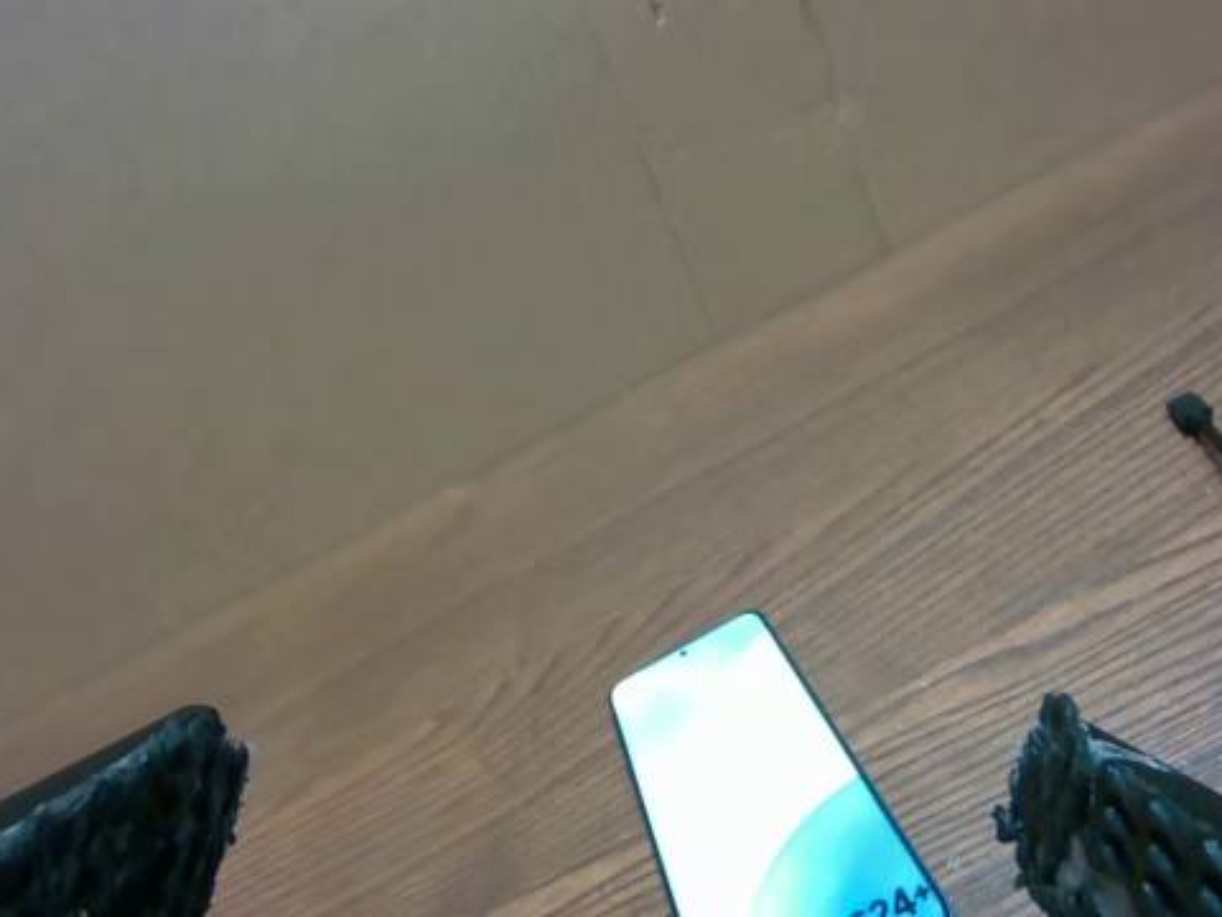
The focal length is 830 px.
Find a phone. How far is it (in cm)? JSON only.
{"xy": [780, 841], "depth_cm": 26.3}
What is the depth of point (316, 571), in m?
0.615
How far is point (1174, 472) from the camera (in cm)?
32.9
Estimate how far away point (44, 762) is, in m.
0.551
